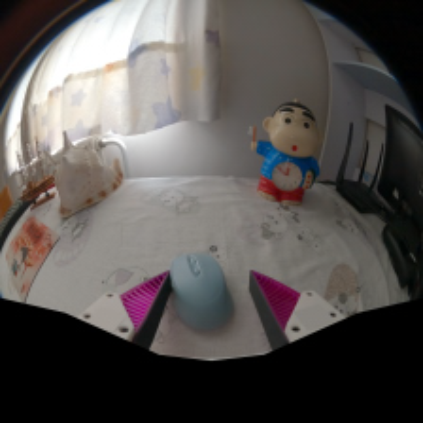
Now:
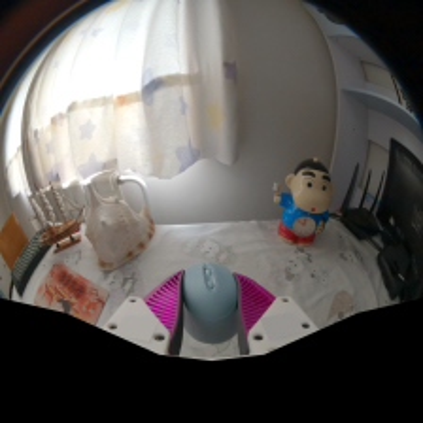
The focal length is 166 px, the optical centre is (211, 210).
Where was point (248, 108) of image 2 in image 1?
[232, 72]
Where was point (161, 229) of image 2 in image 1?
[128, 182]
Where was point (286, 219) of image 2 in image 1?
[265, 170]
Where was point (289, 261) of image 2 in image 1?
[268, 216]
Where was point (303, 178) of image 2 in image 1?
[280, 115]
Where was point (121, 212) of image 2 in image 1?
[87, 156]
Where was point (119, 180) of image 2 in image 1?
[102, 143]
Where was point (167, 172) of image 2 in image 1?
[142, 127]
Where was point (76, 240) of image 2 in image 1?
[50, 196]
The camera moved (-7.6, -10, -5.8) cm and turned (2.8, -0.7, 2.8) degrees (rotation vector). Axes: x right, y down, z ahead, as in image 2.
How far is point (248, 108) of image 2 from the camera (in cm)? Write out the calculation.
Same point in image 1: (232, 72)
Lens distortion: too large to triangulate
Depth ≈ 50.0 cm
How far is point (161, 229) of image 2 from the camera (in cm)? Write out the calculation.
Same point in image 1: (128, 182)
Lens distortion: too large to triangulate
Depth ≈ 46.2 cm
